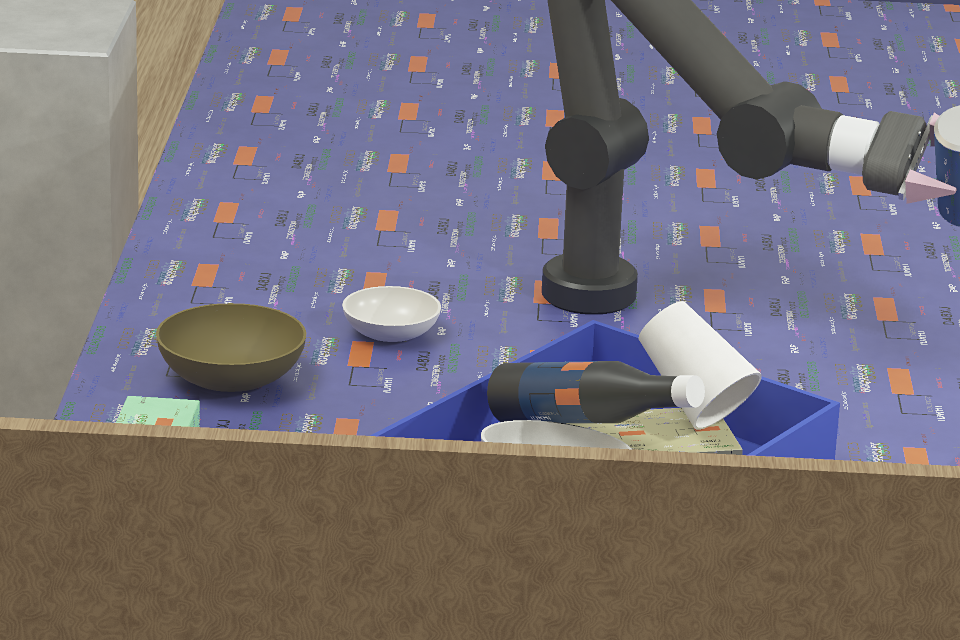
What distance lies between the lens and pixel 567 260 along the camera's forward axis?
3263 mm

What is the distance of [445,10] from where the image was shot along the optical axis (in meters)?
4.236

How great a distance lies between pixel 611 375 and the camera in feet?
9.118

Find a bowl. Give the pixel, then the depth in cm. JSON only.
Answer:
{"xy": [231, 345], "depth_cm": 311.2}

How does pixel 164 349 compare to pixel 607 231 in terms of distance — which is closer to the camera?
pixel 164 349

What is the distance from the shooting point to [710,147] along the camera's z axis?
3753mm

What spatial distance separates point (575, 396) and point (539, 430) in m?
0.060

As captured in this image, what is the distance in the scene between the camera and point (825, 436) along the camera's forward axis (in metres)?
2.884

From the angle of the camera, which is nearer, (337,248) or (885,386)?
(885,386)

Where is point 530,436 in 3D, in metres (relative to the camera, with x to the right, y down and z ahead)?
(0.049, 0.113, 2.829)

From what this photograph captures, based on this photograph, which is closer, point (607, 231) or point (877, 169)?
point (877, 169)

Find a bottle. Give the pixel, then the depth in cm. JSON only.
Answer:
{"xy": [585, 392], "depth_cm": 278.8}

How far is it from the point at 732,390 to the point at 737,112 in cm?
30.7

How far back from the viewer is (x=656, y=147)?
374.6 centimetres

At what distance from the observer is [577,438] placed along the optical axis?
2.832 m

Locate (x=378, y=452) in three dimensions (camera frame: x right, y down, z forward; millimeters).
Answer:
(-77, 100, 2207)

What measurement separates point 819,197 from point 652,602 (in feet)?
4.707

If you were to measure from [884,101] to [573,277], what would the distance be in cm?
84.9

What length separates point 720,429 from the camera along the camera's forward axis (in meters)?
2.897
